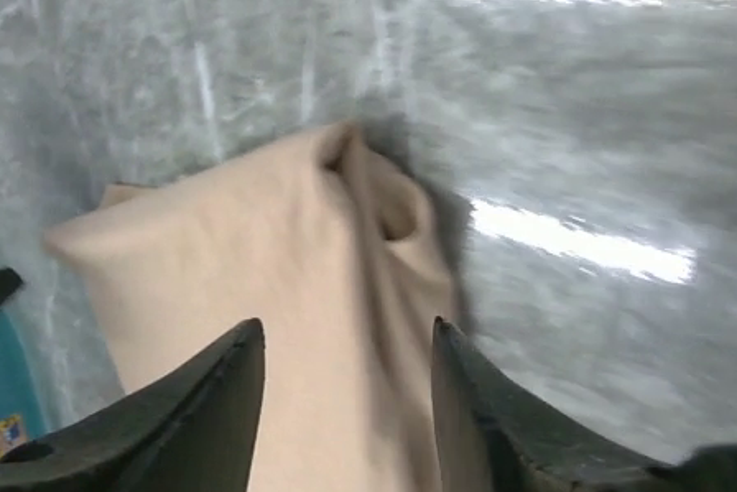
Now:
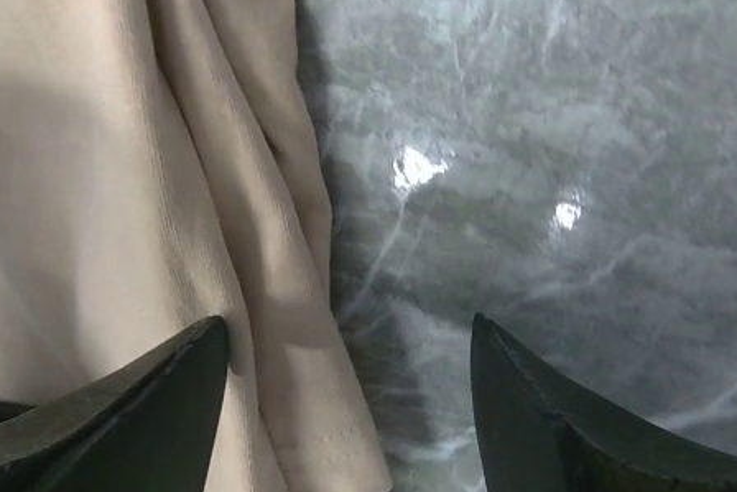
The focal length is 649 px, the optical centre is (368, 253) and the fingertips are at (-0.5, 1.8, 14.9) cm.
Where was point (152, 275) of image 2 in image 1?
[363, 454]
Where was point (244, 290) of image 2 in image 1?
[416, 473]
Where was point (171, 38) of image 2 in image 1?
[381, 318]
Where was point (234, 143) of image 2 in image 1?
[417, 378]
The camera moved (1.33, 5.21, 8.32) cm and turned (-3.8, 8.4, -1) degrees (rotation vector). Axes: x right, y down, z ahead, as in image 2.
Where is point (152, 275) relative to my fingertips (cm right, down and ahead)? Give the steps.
In image 1: (363, 454)
Lens distortion: small
With the camera's turn undone = (363, 454) rotated by (3.8, -8.4, 1) degrees = (265, 409)
Parallax in y = 409 − 275 = 134 px
Pixels from centre = 409 − 253 = 156 px
Depth = (focal length × move down − pixels from centre × move ahead) / parallax = (649 × 5.21 − 156 × 8.32) / 134 = (3381.29 − 1297.92) / 134 = 2083.37 / 134 = 15.5 cm
Right of the camera = (x − centre x) × depth / focal length = (152 − 368) × 15.5 / 649 = -5.2 cm
Down from the camera = (y − centre y) × depth / focal length = (275 − 253) × 15.5 / 649 = 0.5 cm
From the fingertips = (right, down, depth) − fingertips = (-5.2, 0.5, 15.5) − (-0.5, 1.8, 14.9) = (-4.7, -1.3, 0.6) cm
Between the fingers? maybe
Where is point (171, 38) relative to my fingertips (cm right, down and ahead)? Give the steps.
In image 1: (381, 318)
Lens distortion: small
With the camera's turn undone = (381, 318) rotated by (3.8, -8.4, 1) degrees = (285, 274)
Parallax in y = 274 − 38 = 236 px
Pixels from centre = 274 − 253 = 21 px
Depth = (focal length × move down − pixels from centre × move ahead) / parallax = (649 × 5.21 − 21 × 8.32) / 236 = (3381.29 − 174.72) / 236 = 3206.57 / 236 = 13.6 cm
Right of the camera = (x − centre x) × depth / focal length = (171 − 368) × 13.6 / 649 = -4.1 cm
Down from the camera = (y − centre y) × depth / focal length = (38 − 253) × 13.6 / 649 = -4.5 cm
From the fingertips = (right, down, depth) − fingertips = (-4.1, -4.5, 13.6) − (-0.5, 1.8, 14.9) = (-3.6, -6.3, -1.3) cm
Between the fingers? no
